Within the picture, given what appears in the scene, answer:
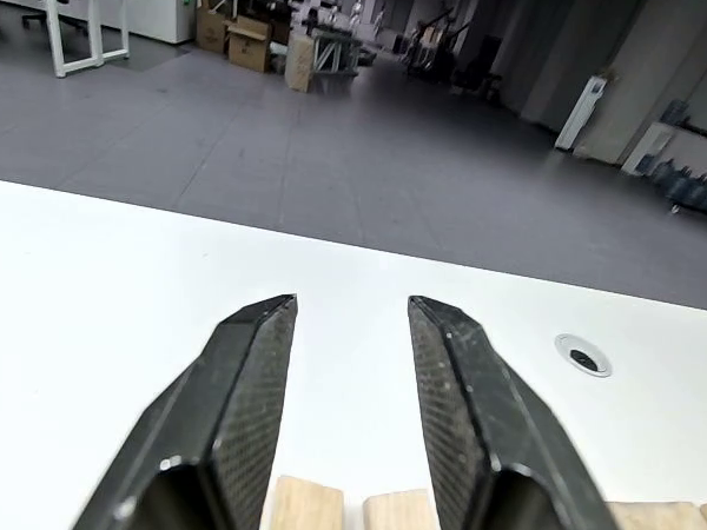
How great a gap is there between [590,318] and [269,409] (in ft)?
1.604

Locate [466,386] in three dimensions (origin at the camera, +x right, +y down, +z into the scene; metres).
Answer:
(0.019, 0.021, 0.059)

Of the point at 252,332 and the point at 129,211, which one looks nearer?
the point at 252,332

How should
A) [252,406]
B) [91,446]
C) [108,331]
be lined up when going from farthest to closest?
[108,331]
[91,446]
[252,406]

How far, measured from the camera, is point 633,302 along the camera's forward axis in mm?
510

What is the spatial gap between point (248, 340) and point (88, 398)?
0.696 ft

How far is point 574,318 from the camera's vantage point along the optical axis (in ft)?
1.416

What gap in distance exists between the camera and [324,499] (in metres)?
0.176

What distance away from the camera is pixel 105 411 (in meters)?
0.211

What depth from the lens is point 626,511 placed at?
0.682 feet

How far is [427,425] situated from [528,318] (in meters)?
0.381

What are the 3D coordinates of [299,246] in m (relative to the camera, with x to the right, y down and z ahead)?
(-0.060, -0.020, 0.403)

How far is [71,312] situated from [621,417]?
0.464 m

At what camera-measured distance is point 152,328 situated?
268mm

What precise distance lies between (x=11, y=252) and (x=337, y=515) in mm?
322

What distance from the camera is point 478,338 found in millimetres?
69

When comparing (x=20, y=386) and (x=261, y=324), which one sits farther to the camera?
(x=20, y=386)

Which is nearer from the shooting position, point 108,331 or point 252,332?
point 252,332

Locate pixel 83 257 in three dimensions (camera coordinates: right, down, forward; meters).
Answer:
(-0.229, -0.006, 0.309)

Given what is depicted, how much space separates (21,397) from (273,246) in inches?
9.23

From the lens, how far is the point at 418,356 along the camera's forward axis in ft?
0.281

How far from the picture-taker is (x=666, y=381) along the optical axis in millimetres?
376

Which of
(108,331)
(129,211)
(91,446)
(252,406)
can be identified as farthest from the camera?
(129,211)
